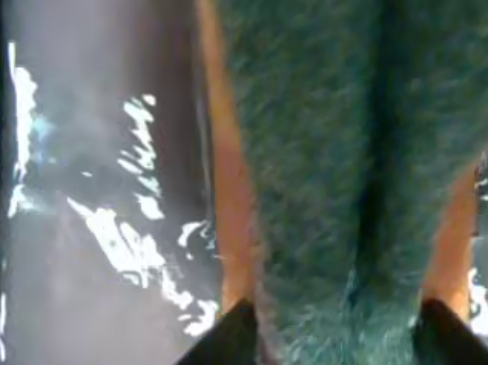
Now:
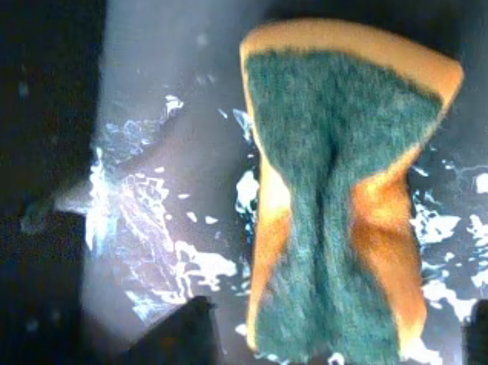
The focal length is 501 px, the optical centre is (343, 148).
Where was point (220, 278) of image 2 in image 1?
hidden
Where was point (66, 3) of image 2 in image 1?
out of view
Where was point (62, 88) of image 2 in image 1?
out of view
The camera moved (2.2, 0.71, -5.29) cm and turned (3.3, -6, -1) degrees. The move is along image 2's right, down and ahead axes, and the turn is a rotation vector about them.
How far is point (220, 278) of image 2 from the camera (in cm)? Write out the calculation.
In image 1: hidden, so can't triangulate
Depth by eye: about 16.6 cm
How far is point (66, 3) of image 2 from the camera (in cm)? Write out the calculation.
In image 1: out of view, so can't triangulate
Depth by eye: about 12.3 cm
